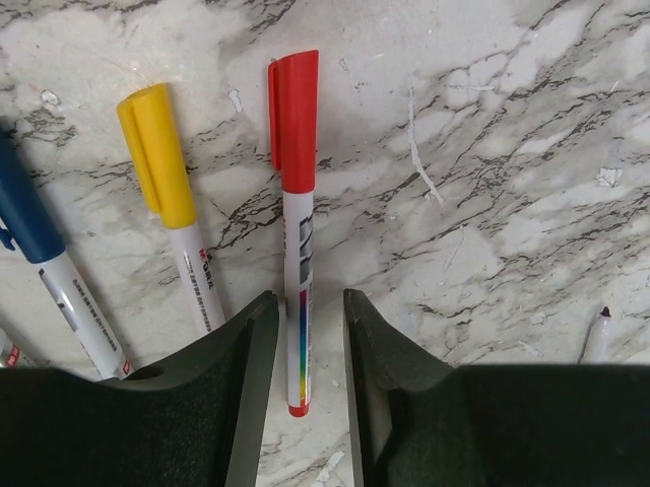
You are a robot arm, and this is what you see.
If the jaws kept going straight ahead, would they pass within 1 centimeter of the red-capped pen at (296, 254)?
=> no
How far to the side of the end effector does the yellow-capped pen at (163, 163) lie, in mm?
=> left: 41
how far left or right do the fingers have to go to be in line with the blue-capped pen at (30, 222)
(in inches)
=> left: 3
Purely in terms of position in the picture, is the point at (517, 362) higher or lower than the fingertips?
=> lower
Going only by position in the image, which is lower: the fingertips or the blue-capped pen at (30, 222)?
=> the fingertips
